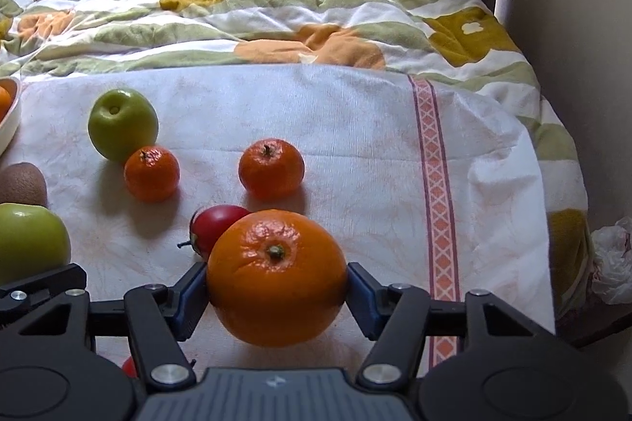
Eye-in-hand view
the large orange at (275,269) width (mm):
49
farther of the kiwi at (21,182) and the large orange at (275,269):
kiwi
